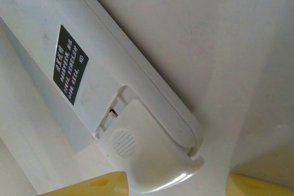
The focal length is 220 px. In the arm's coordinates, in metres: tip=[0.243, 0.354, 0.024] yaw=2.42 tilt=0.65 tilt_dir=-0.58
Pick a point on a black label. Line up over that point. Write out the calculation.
Black label: pixel (67, 71)
Spot straight below the gripper: (178, 182)
Gap right in the picture ~ -0.053 m
Gap up in the picture ~ 0.040 m
Picture right, in the arm's axes = (cos(yaw), sin(yaw)) = (cos(2.42), sin(2.42)) = (-0.751, 0.661)
Picture up, in the arm's axes = (-sin(yaw), cos(yaw)) = (-0.661, -0.751)
Move = gap right * picture right + gap up * picture up = -0.053 * (-0.751, 0.661) + 0.040 * (-0.661, -0.751) = (0.013, -0.065) m
New position = tip + move = (0.243, 0.354) + (0.013, -0.065) = (0.256, 0.289) m
Distance to move = sqrt(0.013**2 + (-0.065)**2) = 0.066 m
Lined up to begin with (within 0.02 m)? 0.066 >= 0.02, so no
